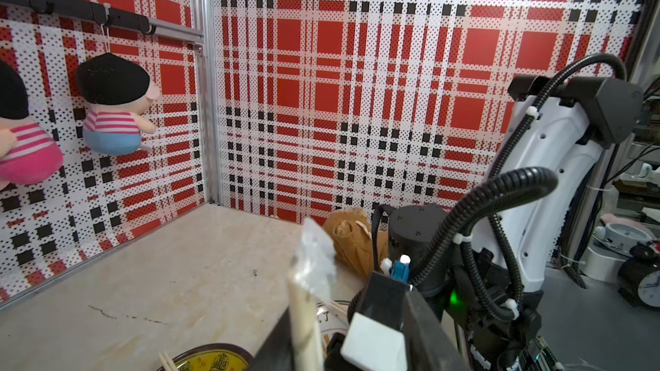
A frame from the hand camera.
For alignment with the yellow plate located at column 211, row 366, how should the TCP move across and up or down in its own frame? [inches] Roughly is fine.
left 8 and down 12

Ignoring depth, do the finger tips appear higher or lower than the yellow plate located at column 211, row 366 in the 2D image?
higher

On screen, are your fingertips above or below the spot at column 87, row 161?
below

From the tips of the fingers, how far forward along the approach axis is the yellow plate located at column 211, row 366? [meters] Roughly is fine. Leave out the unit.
0.13

